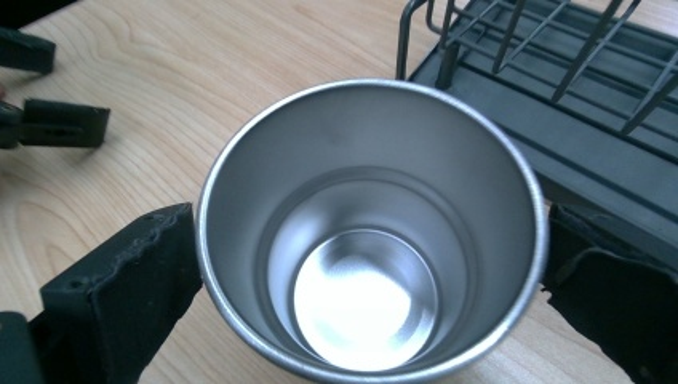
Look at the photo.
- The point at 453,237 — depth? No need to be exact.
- about 12 centimeters
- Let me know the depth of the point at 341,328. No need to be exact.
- about 13 centimeters
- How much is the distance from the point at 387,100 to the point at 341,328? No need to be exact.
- about 8 centimeters
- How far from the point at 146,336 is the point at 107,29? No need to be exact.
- about 30 centimeters
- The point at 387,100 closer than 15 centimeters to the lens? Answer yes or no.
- yes
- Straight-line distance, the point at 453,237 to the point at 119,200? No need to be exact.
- about 17 centimeters
